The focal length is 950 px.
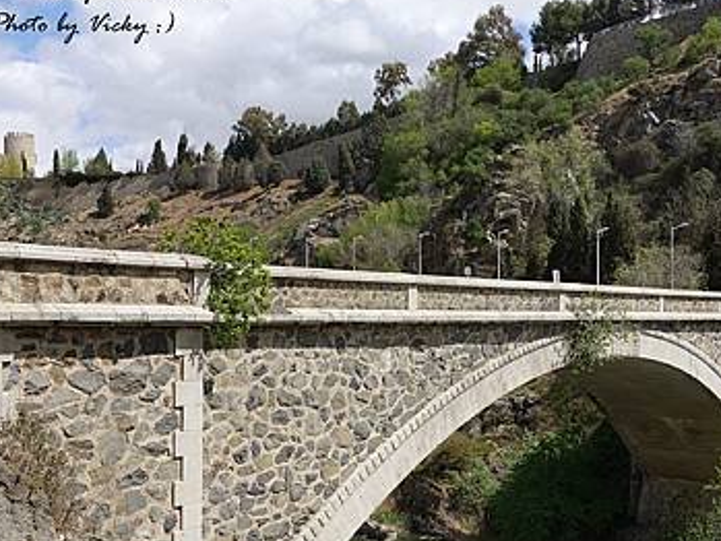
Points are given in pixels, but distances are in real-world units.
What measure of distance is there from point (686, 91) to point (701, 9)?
20.5 metres

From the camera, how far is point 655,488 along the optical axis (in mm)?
23190

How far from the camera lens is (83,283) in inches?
278

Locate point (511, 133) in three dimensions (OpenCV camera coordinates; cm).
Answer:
(1032, -934, 6510)

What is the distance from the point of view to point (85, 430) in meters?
7.02

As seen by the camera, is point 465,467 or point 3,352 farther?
point 465,467

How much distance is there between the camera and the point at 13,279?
6560mm

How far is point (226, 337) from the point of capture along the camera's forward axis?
8.37m

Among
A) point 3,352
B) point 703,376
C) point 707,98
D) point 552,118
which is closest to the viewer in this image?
point 3,352

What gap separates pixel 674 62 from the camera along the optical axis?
6463 cm

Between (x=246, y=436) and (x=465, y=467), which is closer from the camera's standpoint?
(x=246, y=436)

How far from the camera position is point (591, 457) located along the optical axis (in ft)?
82.2

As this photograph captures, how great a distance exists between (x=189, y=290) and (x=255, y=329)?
3.30 feet

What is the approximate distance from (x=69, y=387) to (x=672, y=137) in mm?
50010

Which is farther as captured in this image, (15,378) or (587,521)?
(587,521)

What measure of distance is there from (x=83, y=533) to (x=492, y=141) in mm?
61180

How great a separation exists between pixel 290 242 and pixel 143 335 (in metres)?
58.9

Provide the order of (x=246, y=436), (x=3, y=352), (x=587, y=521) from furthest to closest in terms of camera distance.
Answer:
(x=587, y=521) > (x=246, y=436) > (x=3, y=352)

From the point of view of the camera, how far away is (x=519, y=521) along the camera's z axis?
23.8 meters

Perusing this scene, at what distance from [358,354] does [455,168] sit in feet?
184

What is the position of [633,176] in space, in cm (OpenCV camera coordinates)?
(1517, -521, 5251)

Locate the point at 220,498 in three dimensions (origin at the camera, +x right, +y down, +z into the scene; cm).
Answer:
(-124, 201, 831)

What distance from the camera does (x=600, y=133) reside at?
59.5 metres
